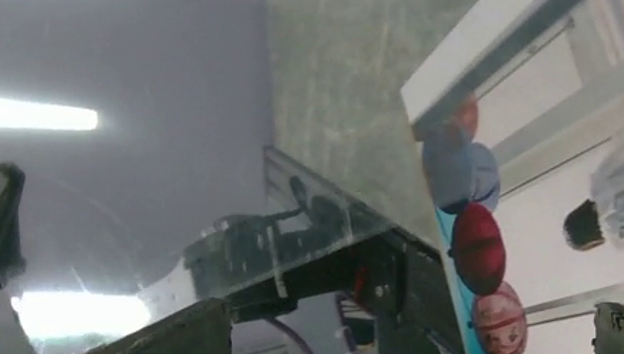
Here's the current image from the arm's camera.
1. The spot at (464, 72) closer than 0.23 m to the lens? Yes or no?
No.
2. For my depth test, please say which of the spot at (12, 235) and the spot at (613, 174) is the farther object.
The spot at (12, 235).
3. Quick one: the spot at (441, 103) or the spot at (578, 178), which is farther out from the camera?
The spot at (441, 103).
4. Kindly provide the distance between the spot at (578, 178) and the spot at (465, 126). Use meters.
0.105 m.
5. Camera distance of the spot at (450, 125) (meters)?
0.406 m.
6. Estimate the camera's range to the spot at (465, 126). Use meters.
0.389 m.
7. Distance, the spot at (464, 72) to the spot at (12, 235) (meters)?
0.282 m.
